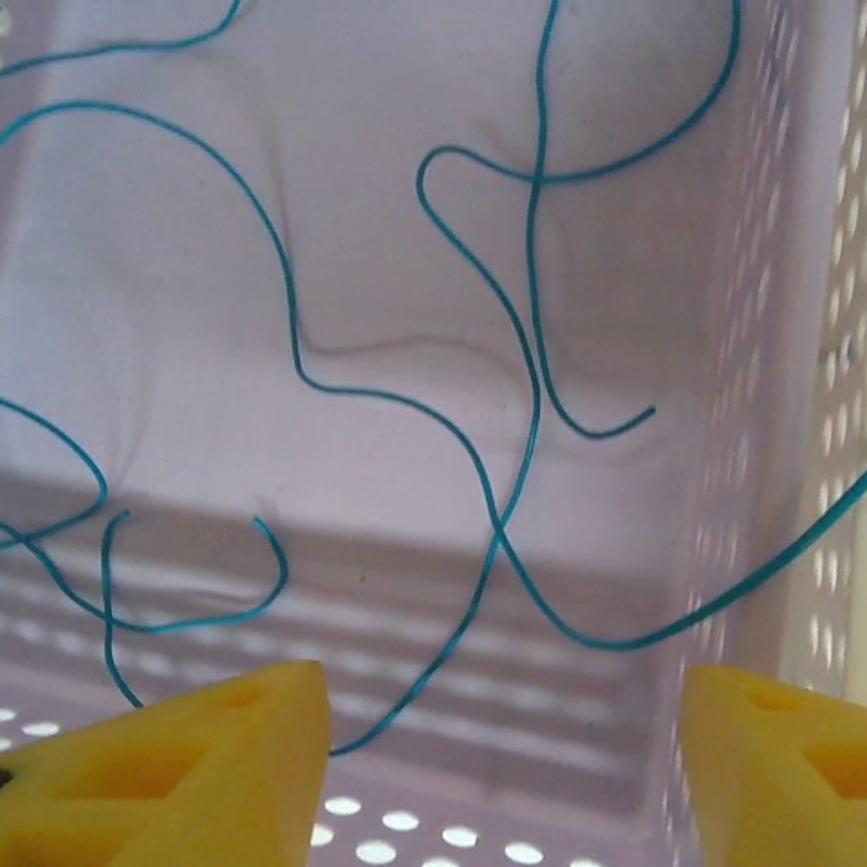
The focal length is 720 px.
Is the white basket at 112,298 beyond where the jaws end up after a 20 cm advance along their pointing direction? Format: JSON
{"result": false}
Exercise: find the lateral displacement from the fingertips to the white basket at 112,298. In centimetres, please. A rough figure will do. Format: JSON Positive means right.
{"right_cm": -13}
